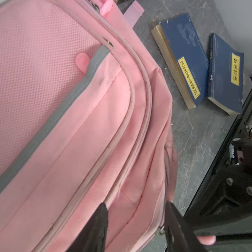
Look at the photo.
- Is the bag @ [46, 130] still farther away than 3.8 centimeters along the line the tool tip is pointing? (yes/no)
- yes
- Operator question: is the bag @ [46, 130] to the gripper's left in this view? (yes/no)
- yes
